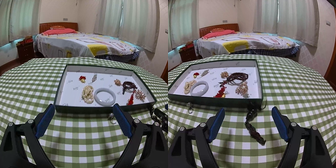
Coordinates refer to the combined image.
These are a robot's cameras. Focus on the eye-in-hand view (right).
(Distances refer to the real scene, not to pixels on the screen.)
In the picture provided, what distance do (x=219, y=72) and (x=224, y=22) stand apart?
2.739m

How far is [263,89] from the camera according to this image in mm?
230

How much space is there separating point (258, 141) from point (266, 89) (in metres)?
0.149

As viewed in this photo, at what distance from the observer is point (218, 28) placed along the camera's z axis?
1.695 m

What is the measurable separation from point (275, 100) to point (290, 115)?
5.9cm

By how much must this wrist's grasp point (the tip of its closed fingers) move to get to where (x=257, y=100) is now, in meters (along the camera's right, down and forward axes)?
(0.018, -0.012, 0.030)

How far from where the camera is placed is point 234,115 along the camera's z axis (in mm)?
160

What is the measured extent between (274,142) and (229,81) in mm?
214

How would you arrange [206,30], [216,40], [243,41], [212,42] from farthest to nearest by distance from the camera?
[206,30], [216,40], [212,42], [243,41]

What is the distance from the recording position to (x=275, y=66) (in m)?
0.350

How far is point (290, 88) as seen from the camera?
237mm

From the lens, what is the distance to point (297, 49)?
3.872 ft

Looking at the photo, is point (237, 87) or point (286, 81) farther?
point (286, 81)

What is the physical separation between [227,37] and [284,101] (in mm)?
1036

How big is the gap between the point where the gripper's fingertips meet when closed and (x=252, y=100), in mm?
33

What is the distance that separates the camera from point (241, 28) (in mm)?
2246

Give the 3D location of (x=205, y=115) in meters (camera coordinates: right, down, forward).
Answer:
(-0.108, 0.072, 0.153)

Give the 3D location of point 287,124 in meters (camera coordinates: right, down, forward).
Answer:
(0.040, 0.044, 0.073)

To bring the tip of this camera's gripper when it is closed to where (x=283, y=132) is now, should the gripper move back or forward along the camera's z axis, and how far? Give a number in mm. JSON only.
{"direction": "back", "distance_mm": 61}

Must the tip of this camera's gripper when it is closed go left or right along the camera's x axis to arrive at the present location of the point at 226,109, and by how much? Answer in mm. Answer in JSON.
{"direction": "left", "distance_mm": 53}

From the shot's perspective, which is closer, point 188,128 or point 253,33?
point 188,128

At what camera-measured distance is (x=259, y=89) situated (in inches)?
7.82

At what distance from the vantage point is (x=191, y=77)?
0.272 m

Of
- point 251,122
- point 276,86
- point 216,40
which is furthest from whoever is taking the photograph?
point 216,40

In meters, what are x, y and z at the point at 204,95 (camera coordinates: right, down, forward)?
(-0.138, 0.033, 0.198)

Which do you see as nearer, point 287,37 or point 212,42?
point 212,42

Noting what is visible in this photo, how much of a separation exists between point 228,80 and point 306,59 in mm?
1604
